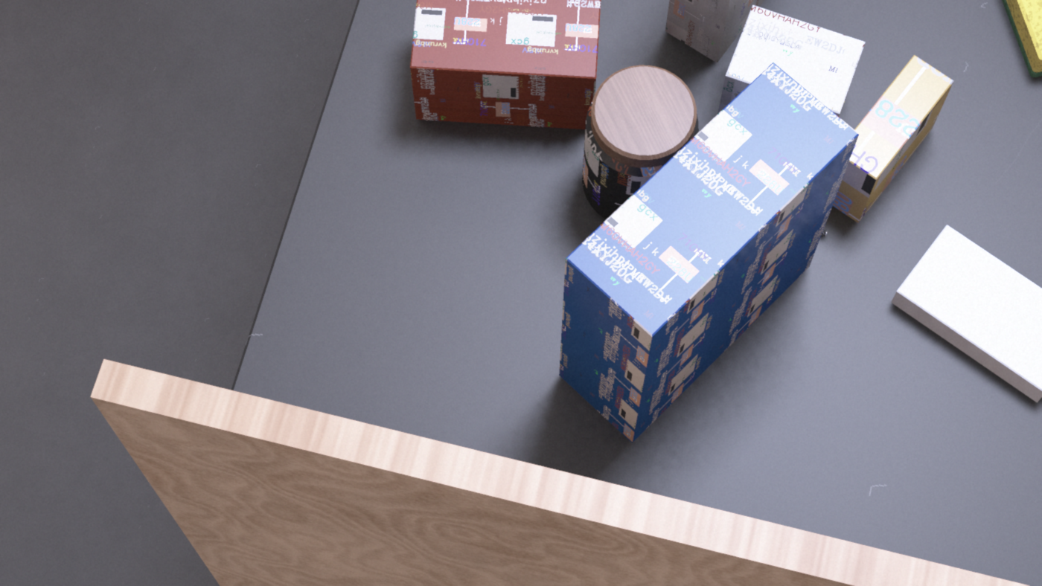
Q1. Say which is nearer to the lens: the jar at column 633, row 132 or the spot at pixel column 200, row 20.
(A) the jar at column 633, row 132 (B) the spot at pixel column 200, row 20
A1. A

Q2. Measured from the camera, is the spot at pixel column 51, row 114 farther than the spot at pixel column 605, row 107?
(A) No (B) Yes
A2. B

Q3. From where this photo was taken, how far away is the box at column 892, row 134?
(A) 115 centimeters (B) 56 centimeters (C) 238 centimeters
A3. A

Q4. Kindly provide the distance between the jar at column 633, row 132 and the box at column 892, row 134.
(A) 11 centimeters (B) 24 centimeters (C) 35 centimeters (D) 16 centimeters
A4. D

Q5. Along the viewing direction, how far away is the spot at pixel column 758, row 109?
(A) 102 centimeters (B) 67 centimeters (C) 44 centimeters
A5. A

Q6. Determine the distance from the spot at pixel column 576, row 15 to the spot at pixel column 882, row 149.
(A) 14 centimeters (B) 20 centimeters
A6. B

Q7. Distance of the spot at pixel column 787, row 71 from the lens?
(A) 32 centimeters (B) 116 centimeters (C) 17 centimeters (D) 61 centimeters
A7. B

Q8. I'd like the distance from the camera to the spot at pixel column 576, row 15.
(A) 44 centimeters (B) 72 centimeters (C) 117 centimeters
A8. C

